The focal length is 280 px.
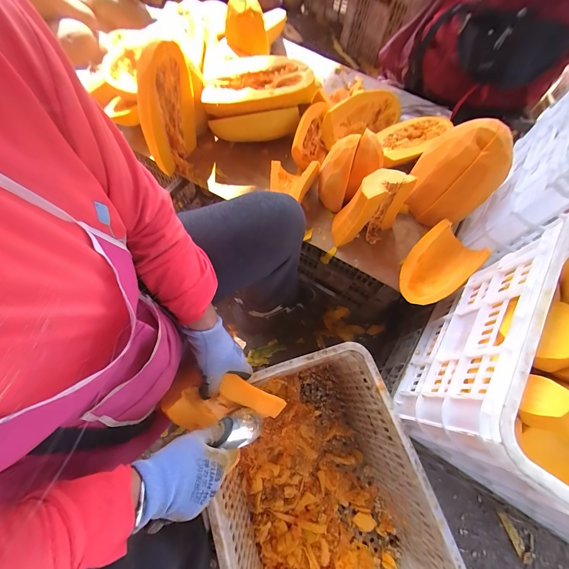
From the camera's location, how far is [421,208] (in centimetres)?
64.5

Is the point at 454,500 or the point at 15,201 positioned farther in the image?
the point at 454,500

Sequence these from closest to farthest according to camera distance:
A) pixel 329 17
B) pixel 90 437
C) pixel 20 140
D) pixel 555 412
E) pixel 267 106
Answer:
pixel 20 140, pixel 555 412, pixel 90 437, pixel 267 106, pixel 329 17

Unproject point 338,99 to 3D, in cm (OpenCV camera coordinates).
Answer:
(14.4, -49.0, 75.0)

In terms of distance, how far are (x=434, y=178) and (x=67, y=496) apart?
73.3cm

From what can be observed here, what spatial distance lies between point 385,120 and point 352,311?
0.531 metres

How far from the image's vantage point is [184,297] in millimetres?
404

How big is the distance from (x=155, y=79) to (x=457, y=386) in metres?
0.723

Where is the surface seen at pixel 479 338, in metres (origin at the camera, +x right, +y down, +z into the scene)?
(0.293, 0.081, 0.425)

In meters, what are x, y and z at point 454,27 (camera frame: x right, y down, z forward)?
(0.471, -0.708, 0.781)

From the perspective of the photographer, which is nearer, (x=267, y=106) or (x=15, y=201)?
(x=15, y=201)

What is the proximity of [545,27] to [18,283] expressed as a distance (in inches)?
44.91

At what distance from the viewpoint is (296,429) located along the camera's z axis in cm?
71.2

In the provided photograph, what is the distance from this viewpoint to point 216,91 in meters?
0.644

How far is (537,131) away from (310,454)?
88.4cm

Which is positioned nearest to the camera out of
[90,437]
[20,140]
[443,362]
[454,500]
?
[20,140]

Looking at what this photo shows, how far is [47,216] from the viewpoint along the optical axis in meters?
0.212

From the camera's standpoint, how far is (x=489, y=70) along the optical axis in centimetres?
76.9

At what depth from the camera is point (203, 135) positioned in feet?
2.278

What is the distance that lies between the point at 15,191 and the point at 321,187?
0.562 m

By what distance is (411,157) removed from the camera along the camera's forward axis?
0.667 metres

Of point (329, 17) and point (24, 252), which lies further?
point (329, 17)

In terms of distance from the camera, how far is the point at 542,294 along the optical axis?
1.113 feet
